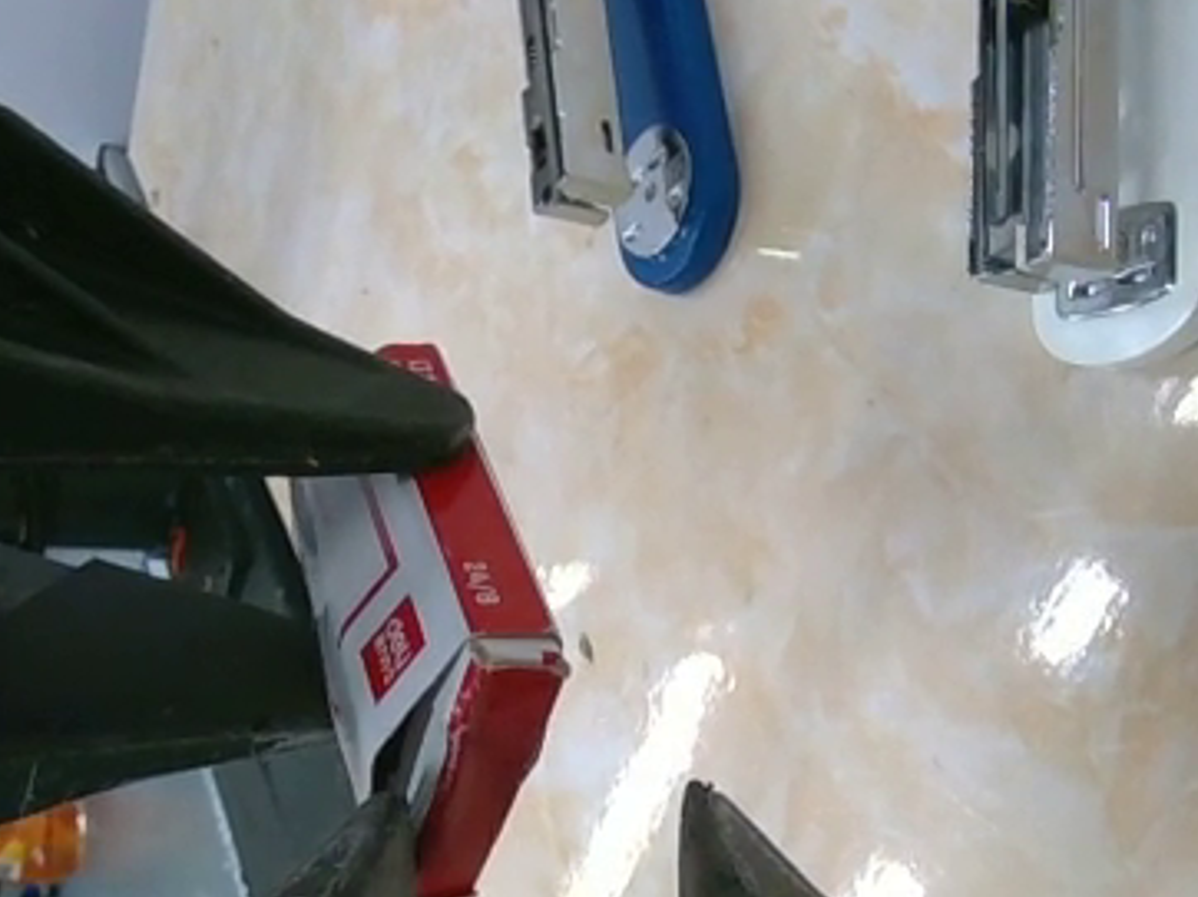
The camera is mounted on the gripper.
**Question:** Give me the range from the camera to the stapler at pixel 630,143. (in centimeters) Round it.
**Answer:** I'd say 29 centimeters.

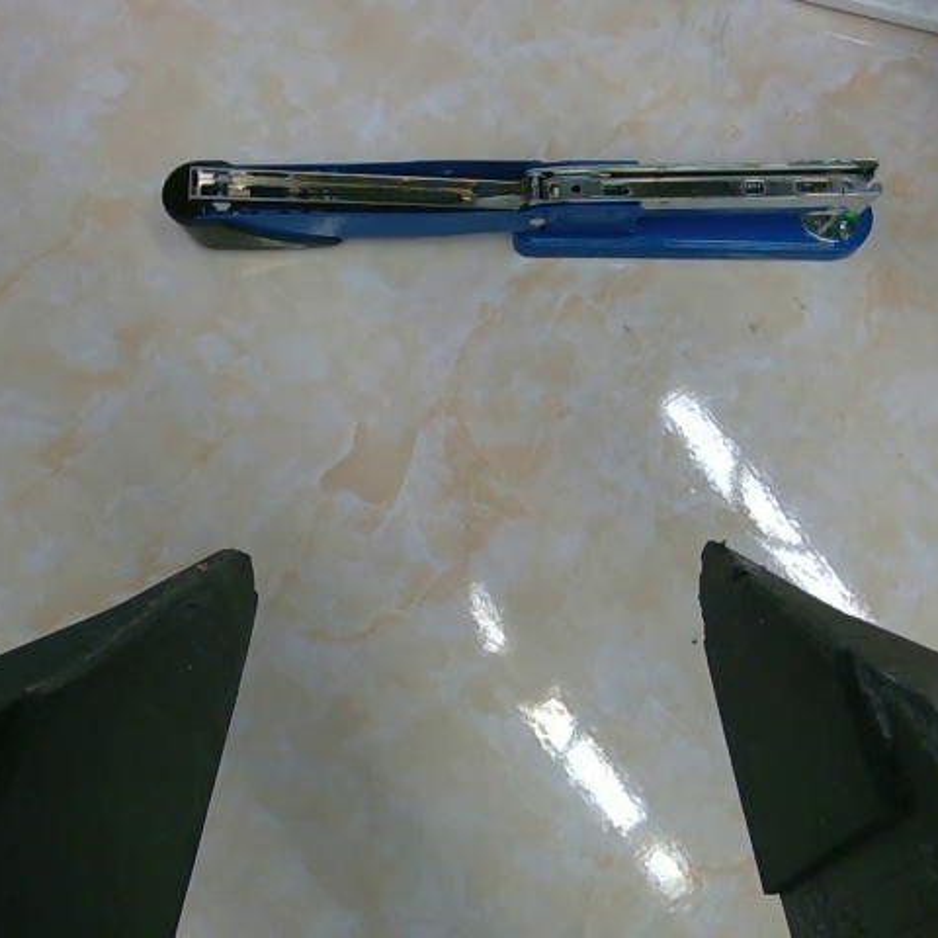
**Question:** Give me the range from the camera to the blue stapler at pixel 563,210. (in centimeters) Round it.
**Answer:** I'd say 30 centimeters.

